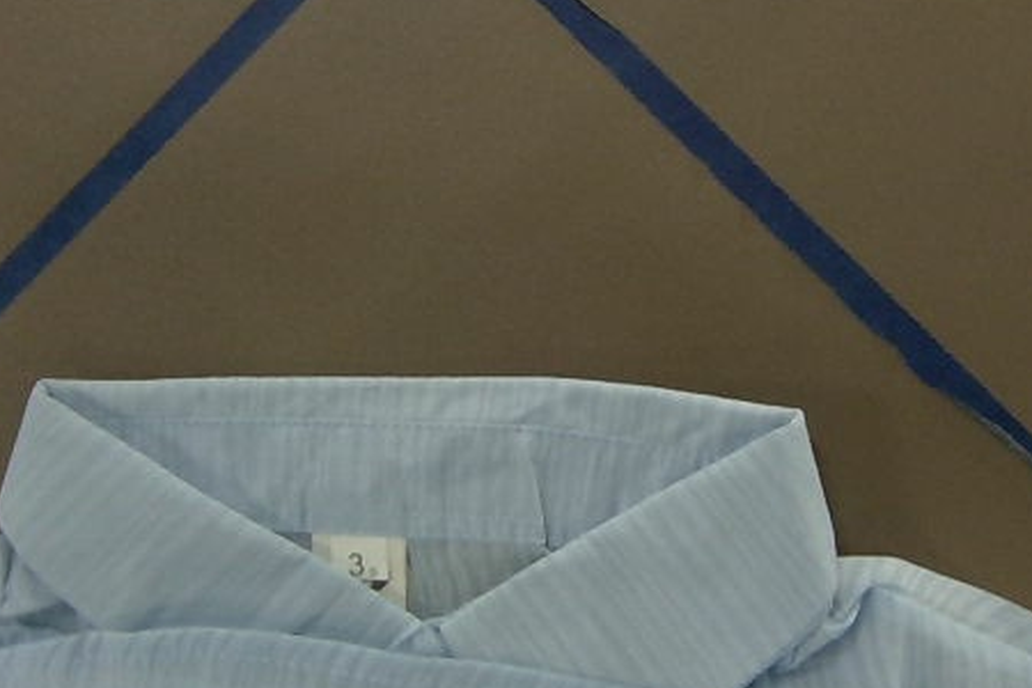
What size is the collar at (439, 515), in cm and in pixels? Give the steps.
Real size ≈ 19.0 cm
Endpoints: (13, 459), (834, 567)
Size in the image = √((834 − 13)² + (567 − 459)²) = 828 px
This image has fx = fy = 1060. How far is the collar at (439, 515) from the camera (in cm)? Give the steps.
Distance from the camera = focal length × real size ÷ size in the image = 1060 × 19.0 ÷ 828 = 24.3 cm
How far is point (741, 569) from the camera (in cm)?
24.1
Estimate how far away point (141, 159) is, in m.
0.29
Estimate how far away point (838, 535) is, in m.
0.27
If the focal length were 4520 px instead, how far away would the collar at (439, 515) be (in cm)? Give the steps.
Distance from the camera = focal length × real size ÷ size in the image = 4520 × 19.0 ÷ 828 = 103.7 cm
